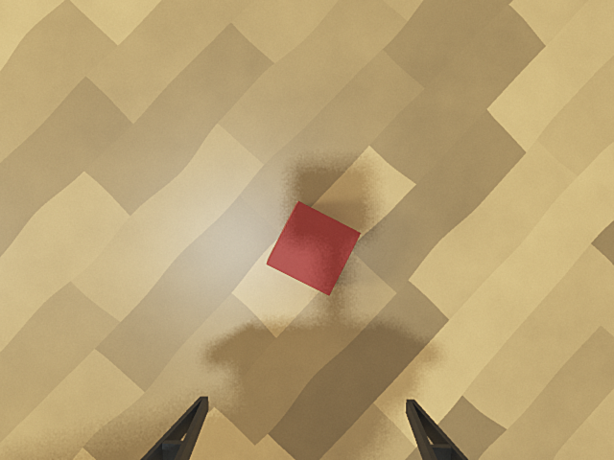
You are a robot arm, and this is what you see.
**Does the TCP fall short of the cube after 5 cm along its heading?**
Yep

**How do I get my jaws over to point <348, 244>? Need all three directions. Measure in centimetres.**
2.3 cm to the right; 4.2 cm up; 9.3 cm forward

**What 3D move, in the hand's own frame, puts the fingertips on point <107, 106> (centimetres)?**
12.7 cm to the left; 12.3 cm up; 13.4 cm forward

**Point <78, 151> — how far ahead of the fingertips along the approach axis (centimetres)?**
12.8 cm

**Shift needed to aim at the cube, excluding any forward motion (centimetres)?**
0.3 cm to the right; 4.0 cm up

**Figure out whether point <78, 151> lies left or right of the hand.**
Left

